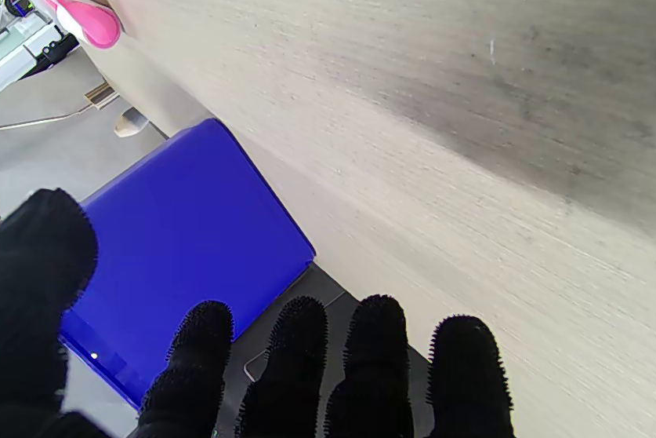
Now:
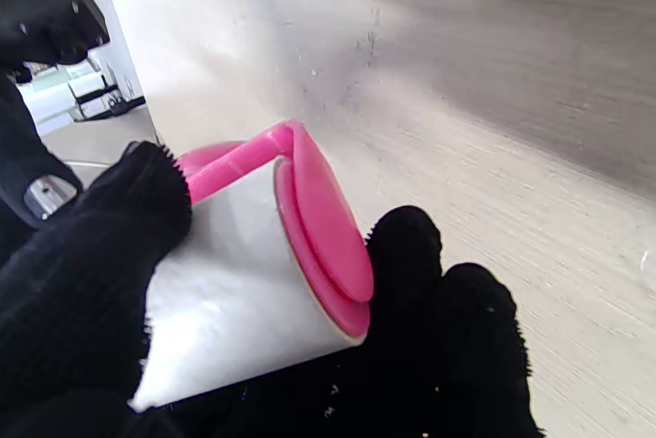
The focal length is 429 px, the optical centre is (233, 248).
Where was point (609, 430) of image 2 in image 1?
[521, 254]
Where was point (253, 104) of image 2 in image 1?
[144, 4]
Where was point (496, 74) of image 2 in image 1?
out of view
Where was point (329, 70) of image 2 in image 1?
out of view
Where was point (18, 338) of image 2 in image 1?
on the gripper
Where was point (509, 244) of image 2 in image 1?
[383, 80]
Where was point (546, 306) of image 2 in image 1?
[434, 139]
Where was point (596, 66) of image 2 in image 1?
out of view
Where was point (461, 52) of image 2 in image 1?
out of view
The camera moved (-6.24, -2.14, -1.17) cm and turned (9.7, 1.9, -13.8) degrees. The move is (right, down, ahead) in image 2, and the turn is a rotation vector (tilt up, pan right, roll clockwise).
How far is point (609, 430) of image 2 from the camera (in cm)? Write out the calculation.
Same point in image 1: (521, 254)
Lens distortion: small
Without the rotation = (521, 254) rotated by (-9.7, -1.9, 13.8) degrees = (491, 394)
Shift in x = 491 − 609 = -118 px
Pixels from centre = 491 − 233 = 258 px
Depth = (focal length × move right − pixels from centre × move ahead) ÷ shift = (429 × (-6.24) − 258 × (-1.17)) ÷ (-118) = (-2676.96 − (-301.86)) ÷ (-118) = -2375.1 ÷ (-118) = 20.1 cm
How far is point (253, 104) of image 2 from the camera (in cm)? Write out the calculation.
Same point in image 1: (144, 4)
Lens distortion: small
Without the rotation = (144, 4) rotated by (-9.7, -1.9, 13.8) degrees = (185, 77)
Shift in x = 185 − 253 = -68 px
Pixels from centre = 185 − 233 = -48 px
Depth = (focal length × move right − pixels from centre × move ahead) ÷ shift = (429 × (-6.24) − (-48) × (-1.17)) ÷ (-68) = (-2676.96 − 56.16) ÷ (-68) = -2733.12 ÷ (-68) = 40.2 cm
